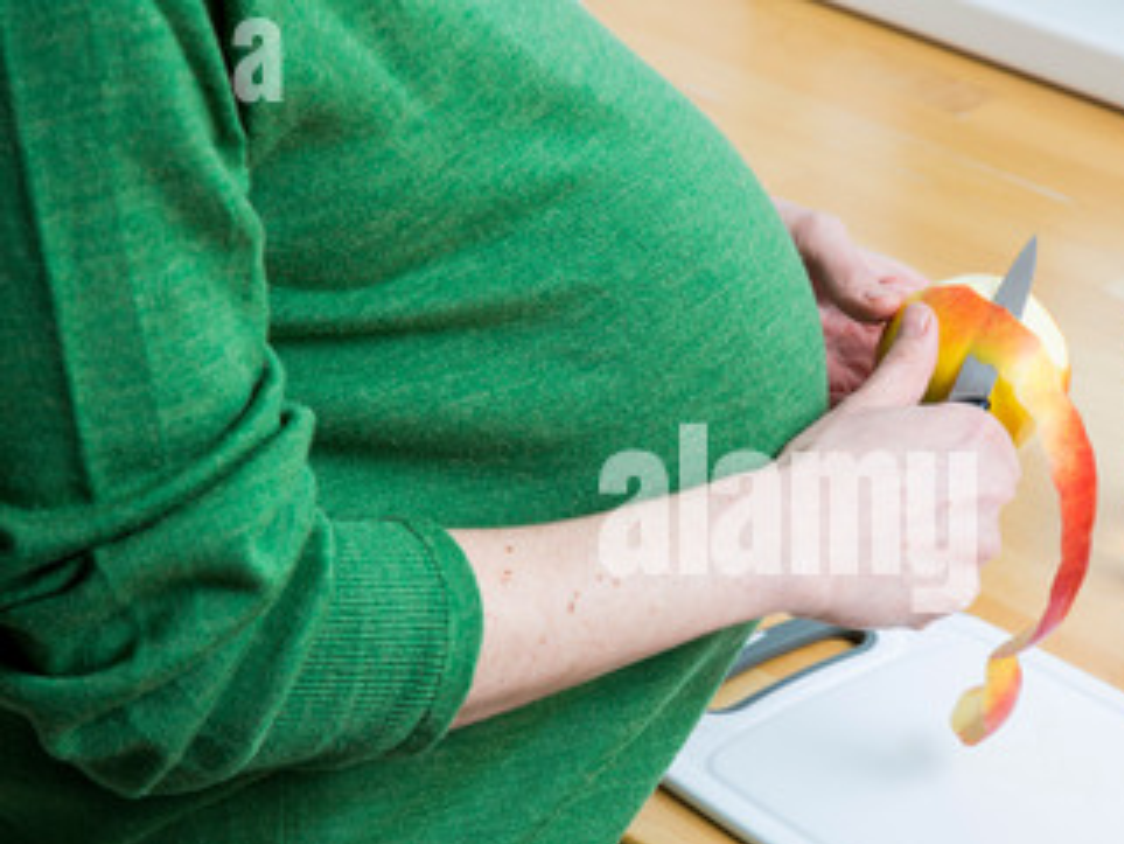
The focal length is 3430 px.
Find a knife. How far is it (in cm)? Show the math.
Pixel: (1013, 302)
Edges: (968, 404), (1038, 239)
Size in the image = √((1038 - 968)² + (404 - 239)²) = 179 px
Physical size ≈ 6.7 cm
Distance = focal length · physical size / size in the image = 3430 · 6.7 / 179 = 128.4 cm
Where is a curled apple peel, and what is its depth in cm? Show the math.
Pixel: (1024, 422)
Edges: (996, 278), (1003, 723)
Size in the image = √((1003 - 996)² + (723 - 278)²) = 445 px
Physical size ≈ 16.8 cm
Distance = focal length · physical size / size in the image = 3430 · 16.8 / 445 = 129.5 cm
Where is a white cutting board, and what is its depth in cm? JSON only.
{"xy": [1031, 828], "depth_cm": 132.1}
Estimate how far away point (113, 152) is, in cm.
96.6
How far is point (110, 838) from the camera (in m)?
1.129
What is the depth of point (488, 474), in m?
1.142
